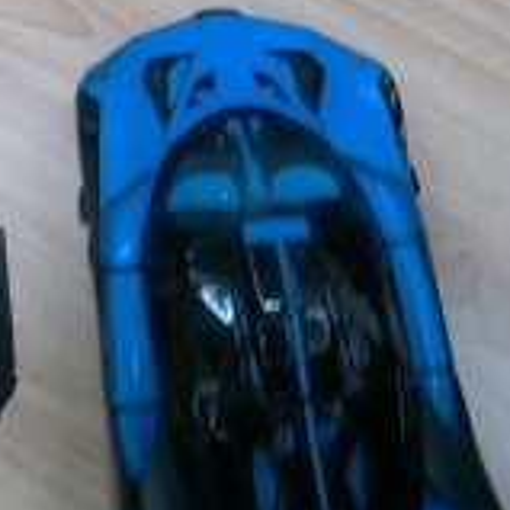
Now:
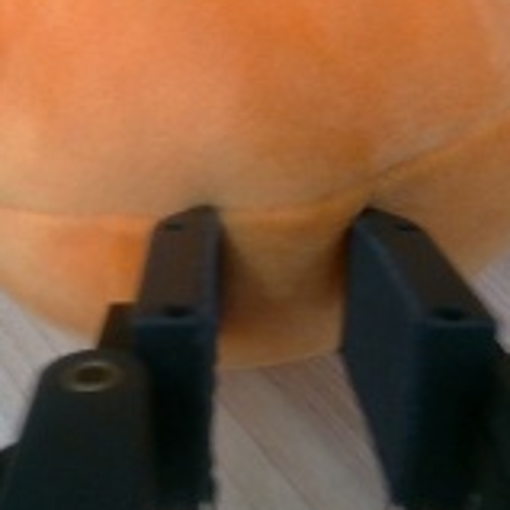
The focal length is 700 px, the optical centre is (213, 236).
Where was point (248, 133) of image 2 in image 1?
out of view
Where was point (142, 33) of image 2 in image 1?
out of view
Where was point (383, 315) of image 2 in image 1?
on the gripper
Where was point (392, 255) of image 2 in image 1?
on the gripper
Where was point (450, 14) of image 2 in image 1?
out of view
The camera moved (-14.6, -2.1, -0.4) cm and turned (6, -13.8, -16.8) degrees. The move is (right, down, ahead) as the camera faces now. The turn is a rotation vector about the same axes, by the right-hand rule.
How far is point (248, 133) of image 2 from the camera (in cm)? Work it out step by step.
Match in image 1: out of view, so can't triangulate
Estimated depth ≈ 8.8 cm
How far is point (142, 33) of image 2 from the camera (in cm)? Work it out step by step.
Match in image 1: out of view, so can't triangulate
Estimated depth ≈ 8.7 cm
